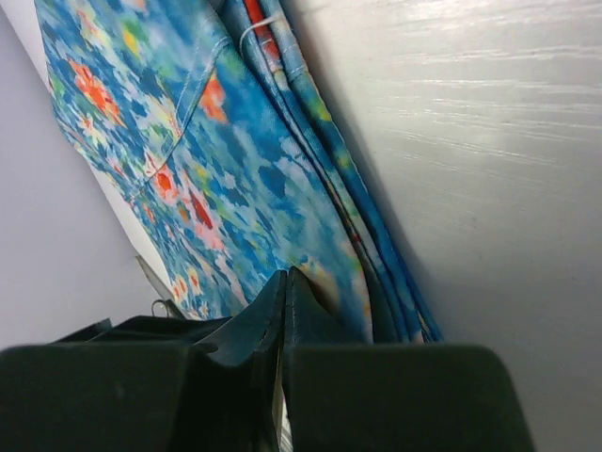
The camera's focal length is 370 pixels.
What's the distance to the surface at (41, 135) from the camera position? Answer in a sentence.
In this image, the depth of the surface at (41, 135) is roughly 66.9 centimetres.

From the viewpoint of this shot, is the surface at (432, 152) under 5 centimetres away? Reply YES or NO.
NO.

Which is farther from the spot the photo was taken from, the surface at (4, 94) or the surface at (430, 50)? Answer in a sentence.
Comparing the surface at (4, 94) with the surface at (430, 50), the object at greater depth is the surface at (4, 94).

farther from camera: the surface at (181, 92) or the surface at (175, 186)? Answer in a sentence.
Measured from the camera, the farther of the surface at (181, 92) and the surface at (175, 186) is the surface at (175, 186).

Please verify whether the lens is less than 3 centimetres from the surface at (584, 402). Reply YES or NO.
NO.

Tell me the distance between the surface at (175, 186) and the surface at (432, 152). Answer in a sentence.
The straight-line distance between the surface at (175, 186) and the surface at (432, 152) is 17.1 centimetres.

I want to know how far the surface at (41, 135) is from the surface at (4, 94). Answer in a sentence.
Taking depth into account, the surface at (41, 135) and the surface at (4, 94) are 7.9 centimetres apart.

